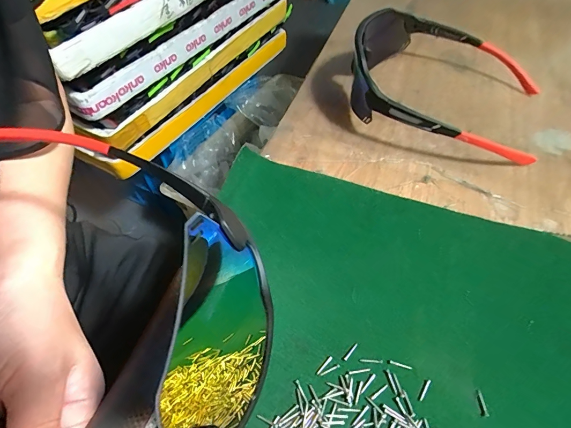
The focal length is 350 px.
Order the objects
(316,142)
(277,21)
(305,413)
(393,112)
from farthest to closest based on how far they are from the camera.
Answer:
(277,21) > (316,142) > (393,112) > (305,413)

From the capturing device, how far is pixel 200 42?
0.752 m

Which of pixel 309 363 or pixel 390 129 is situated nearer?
pixel 309 363

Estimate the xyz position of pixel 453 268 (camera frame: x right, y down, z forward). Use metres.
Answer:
(0.112, 0.036, 0.232)

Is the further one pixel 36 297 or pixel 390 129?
pixel 390 129

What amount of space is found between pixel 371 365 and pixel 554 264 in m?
0.149

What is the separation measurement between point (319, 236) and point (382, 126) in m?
0.132

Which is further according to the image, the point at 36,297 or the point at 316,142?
the point at 316,142

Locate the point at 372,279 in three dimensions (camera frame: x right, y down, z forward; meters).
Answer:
(0.058, 0.043, 0.231)

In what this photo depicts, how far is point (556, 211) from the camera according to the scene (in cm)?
26.3

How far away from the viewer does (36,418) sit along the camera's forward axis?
0.157 meters

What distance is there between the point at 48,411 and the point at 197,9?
30.91 inches

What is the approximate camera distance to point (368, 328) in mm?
211

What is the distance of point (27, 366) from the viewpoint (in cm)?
16.1

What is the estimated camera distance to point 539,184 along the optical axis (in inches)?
11.04

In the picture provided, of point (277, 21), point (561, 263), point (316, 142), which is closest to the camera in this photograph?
point (561, 263)

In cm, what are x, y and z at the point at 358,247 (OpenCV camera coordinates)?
(5.1, 2.4, 24.4)

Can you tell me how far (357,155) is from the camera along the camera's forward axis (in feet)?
0.973

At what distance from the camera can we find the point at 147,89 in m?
0.722

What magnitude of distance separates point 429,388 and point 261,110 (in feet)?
3.014

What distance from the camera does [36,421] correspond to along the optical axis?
6.19 inches

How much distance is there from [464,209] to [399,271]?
7.8 cm

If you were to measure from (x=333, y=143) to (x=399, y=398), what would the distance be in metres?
0.201
